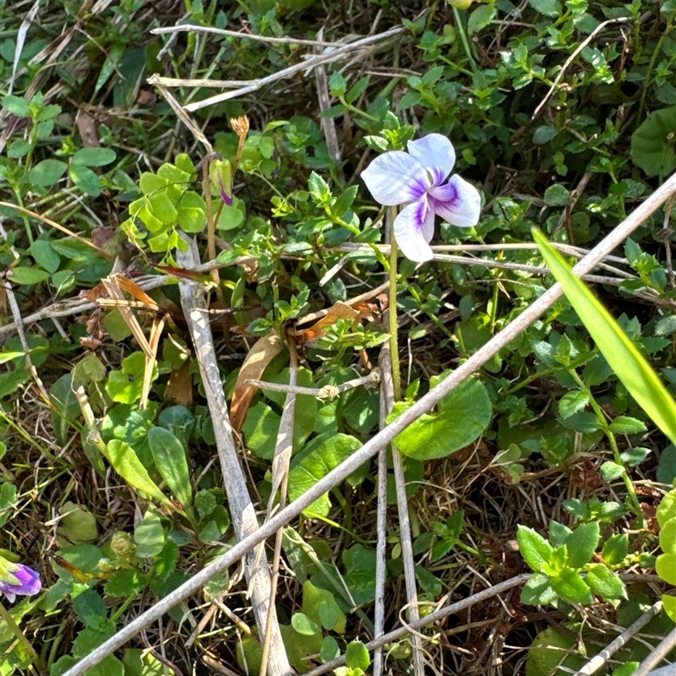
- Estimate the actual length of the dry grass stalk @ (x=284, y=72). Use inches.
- about 1.6 in
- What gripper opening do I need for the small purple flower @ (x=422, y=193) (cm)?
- about 1.5 cm
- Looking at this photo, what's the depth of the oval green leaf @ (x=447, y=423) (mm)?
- about 163 mm
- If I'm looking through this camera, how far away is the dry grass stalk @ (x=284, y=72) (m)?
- about 0.188 m
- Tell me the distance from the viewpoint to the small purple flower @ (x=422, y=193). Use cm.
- about 15.3 cm
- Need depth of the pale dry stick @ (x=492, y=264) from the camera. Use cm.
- about 17.0 cm
